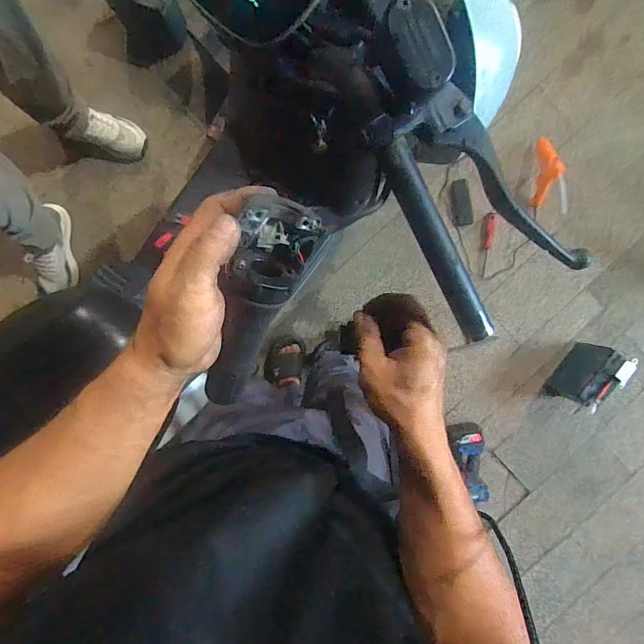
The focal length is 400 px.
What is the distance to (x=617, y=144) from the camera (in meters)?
1.128

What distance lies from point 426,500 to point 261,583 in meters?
0.145

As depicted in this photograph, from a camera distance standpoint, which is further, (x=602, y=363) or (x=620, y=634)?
(x=620, y=634)

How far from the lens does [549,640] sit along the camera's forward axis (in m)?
1.257

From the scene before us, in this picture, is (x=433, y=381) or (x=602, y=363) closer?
(x=433, y=381)

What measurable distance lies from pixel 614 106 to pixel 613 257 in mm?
436

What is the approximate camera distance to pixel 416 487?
332mm

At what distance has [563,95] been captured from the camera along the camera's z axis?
114.5cm

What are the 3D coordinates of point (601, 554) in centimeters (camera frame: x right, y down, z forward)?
(90.1, 74.9, 127.3)

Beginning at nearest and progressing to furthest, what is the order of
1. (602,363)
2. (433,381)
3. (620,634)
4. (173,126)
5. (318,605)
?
(318,605) < (433,381) < (602,363) < (173,126) < (620,634)

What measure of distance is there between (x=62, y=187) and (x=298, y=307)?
0.792m

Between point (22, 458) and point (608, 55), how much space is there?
1.587 meters

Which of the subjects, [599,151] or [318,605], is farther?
[599,151]

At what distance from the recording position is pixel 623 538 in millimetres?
1264

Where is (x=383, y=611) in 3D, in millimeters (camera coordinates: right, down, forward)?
(39, 186, 256)

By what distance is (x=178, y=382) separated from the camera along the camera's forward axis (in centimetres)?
27.0

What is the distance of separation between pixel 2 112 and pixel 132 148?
19.23 inches

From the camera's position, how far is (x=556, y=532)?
50.28 inches

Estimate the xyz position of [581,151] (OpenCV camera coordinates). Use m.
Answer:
(0.759, -0.500, 1.141)

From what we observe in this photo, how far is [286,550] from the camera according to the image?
290mm

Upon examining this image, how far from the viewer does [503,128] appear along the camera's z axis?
1.187m

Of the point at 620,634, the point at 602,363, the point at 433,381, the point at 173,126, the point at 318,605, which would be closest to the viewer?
the point at 318,605

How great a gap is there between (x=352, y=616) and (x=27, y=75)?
3.802ft
